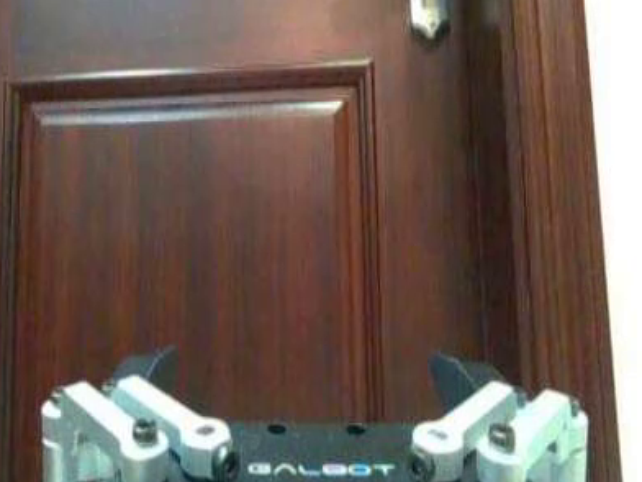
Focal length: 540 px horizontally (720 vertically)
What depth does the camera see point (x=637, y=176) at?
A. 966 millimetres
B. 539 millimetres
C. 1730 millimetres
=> B
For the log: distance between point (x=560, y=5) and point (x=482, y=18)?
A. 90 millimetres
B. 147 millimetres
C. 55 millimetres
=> A
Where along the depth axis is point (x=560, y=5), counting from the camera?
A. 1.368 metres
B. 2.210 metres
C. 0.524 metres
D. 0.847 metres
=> C
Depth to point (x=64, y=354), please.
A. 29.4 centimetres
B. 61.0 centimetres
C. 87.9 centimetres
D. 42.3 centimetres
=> B
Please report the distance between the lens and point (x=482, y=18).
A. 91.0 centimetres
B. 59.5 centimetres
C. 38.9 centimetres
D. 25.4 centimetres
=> B
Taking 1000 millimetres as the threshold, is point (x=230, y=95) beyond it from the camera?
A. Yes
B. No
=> B
